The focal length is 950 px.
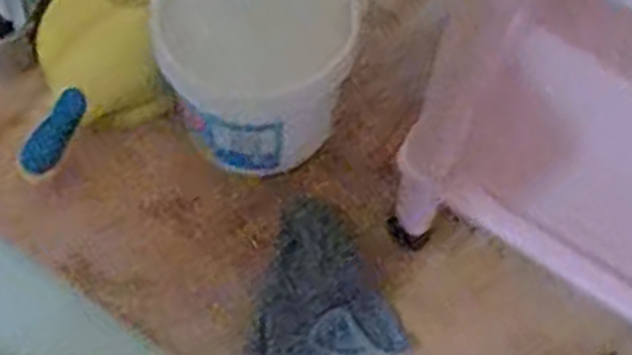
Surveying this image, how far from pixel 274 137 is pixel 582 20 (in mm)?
204

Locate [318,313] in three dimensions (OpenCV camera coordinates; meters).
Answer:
(0.002, 0.085, 0.592)

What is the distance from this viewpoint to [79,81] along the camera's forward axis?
0.649 m

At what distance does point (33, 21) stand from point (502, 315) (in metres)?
0.369

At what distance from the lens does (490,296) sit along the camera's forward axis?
0.609m

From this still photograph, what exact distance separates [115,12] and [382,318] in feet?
0.910

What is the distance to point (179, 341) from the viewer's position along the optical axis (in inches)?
24.16

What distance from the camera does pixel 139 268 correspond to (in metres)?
0.633

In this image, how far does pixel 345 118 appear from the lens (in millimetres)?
678

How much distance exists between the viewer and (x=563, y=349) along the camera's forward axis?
0.598m

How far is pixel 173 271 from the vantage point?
632 millimetres

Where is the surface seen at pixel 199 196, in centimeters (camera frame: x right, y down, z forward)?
(-7.9, 1.3, 64.3)

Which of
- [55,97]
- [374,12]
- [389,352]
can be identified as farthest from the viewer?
[374,12]

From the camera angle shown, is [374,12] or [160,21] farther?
[374,12]

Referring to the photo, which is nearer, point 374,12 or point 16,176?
point 16,176

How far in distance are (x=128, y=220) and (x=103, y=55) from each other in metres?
0.113

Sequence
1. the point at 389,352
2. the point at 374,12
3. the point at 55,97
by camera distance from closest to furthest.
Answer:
the point at 389,352 → the point at 55,97 → the point at 374,12

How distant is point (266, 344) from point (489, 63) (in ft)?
0.720

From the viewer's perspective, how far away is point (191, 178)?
0.644 m

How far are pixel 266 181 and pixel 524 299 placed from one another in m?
0.189

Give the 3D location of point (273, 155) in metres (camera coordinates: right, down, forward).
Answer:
(-0.028, -0.014, 0.632)

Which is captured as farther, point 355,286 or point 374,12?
point 374,12

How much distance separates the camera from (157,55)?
61.5cm
